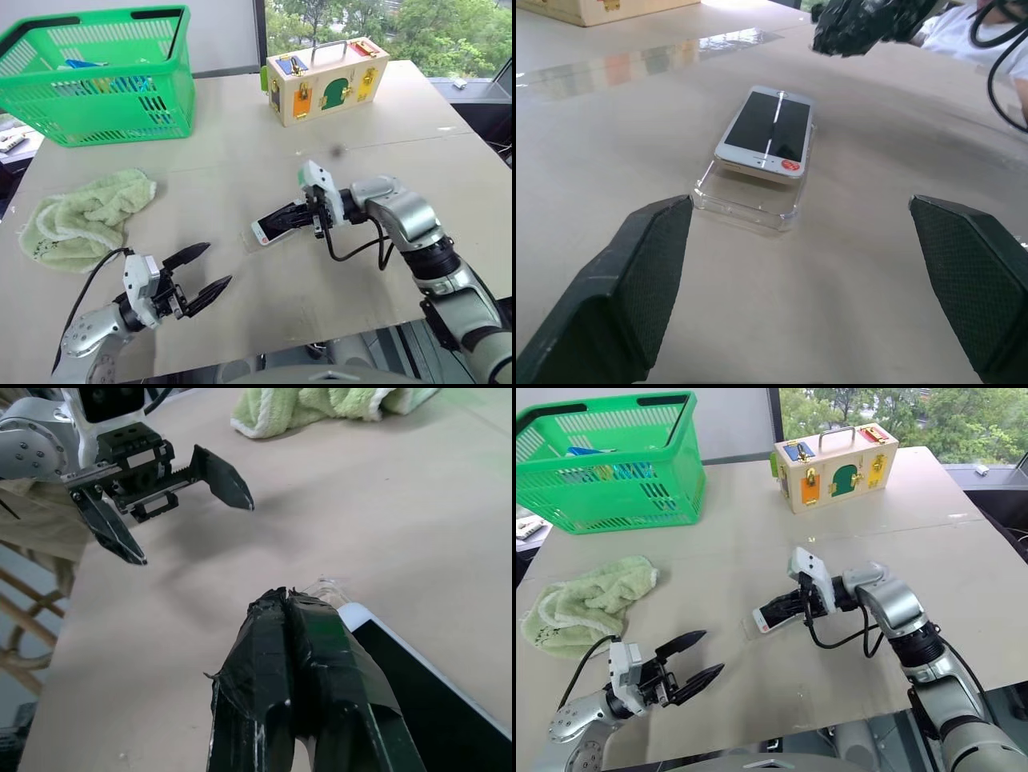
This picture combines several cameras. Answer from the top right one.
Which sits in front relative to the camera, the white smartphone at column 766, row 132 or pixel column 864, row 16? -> Pixel column 864, row 16.
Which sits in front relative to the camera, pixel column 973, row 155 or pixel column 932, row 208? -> Pixel column 932, row 208.
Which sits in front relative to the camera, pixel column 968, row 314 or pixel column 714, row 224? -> Pixel column 968, row 314.
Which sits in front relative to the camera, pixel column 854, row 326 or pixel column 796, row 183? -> Pixel column 854, row 326.
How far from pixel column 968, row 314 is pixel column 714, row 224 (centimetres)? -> 12.8 cm.
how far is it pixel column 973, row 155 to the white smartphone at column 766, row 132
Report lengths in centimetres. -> 21.0 cm.
